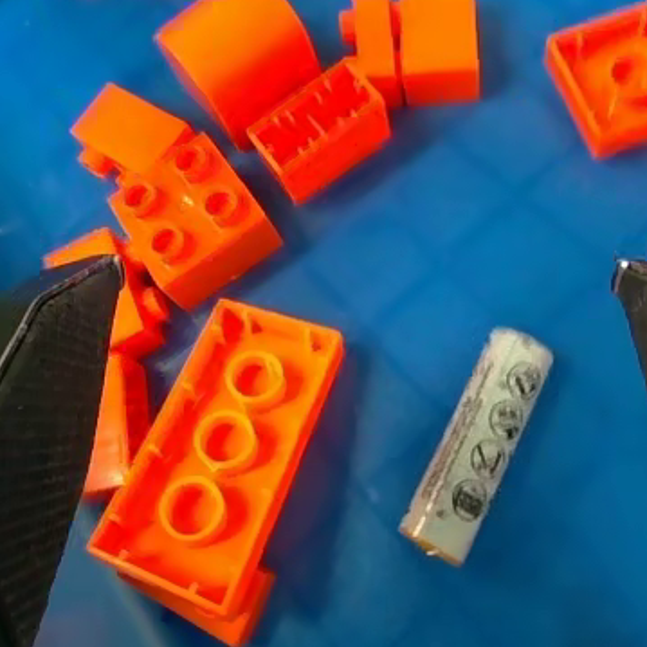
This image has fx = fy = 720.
What is the direct line distance between the battery at column 453, row 498 and the orange brick at column 437, row 2 (cm)? Answer in JSON.
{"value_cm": 12.2}
How wide do my fingers need to spread to hold the battery at column 453, row 498 (cm)? Answer in JSON.
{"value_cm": 1.3}
how long is the battery at column 453, row 498 actually, not in the image
In cm, please. Answer in JSON.
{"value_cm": 4.8}
